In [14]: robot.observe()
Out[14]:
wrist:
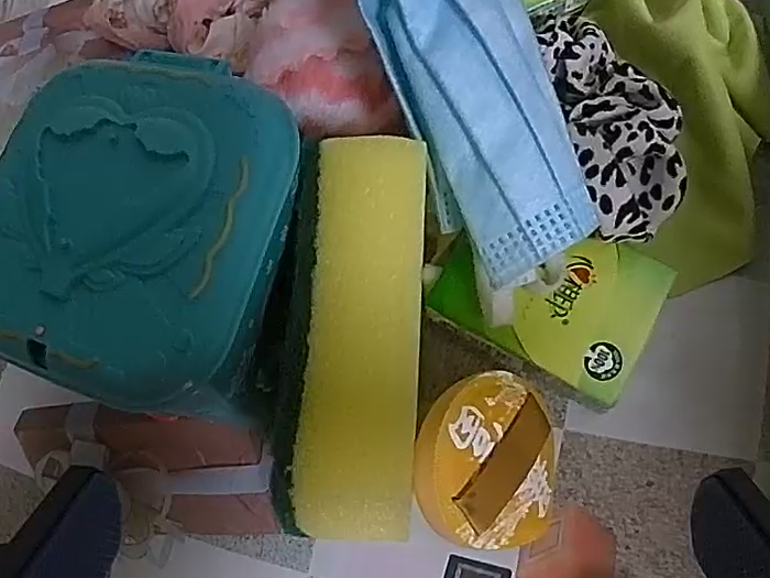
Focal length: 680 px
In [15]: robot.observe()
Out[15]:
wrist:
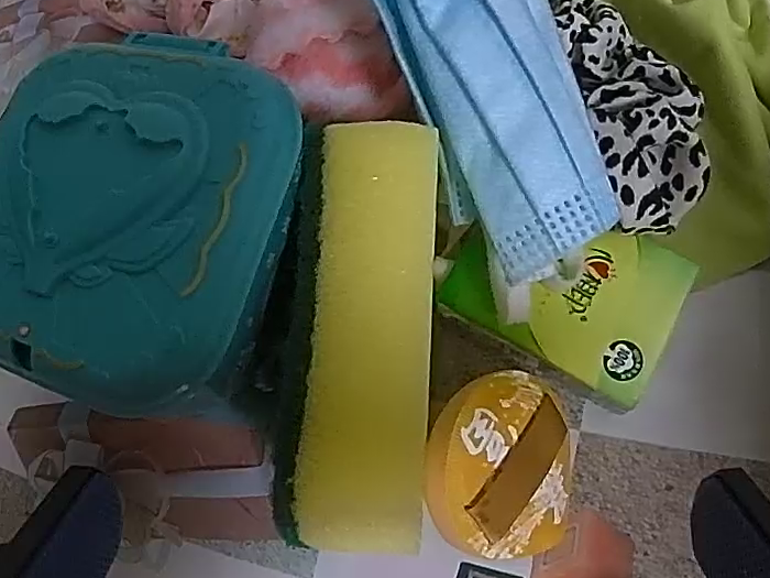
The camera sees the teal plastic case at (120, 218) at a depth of 0.128 m.
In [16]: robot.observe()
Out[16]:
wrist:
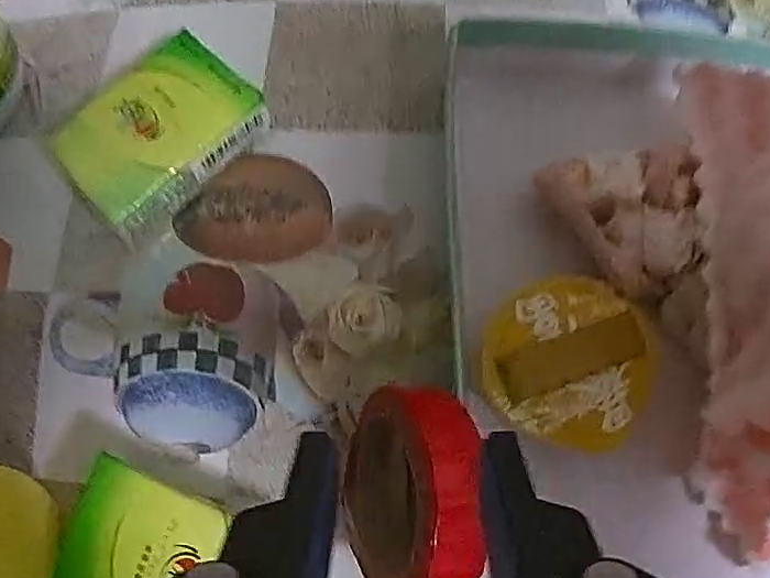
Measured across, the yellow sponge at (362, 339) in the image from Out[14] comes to 0.024 m.
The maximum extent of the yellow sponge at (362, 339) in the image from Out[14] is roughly 0.092 m.
